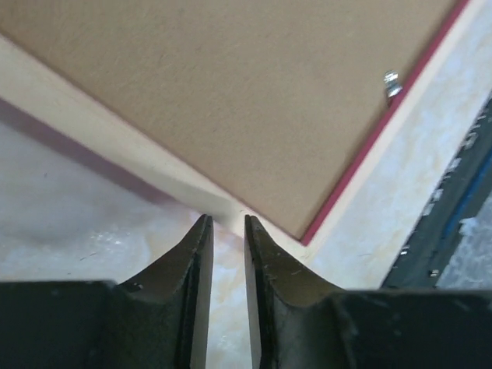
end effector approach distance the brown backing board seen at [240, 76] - 5.3 cm
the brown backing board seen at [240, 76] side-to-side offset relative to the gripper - right: 0.5 cm
